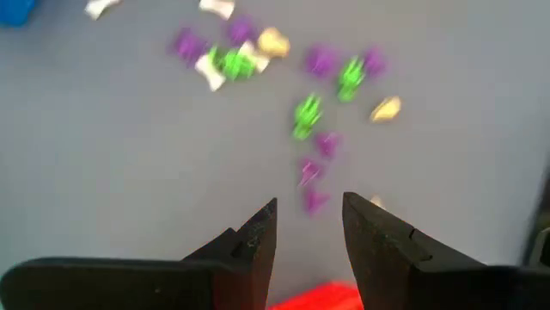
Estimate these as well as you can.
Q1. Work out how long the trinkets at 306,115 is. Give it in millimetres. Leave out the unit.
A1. 38

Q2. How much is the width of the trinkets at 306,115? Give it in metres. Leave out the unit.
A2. 0.018

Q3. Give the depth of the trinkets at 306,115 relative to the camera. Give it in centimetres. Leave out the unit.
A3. 21.9

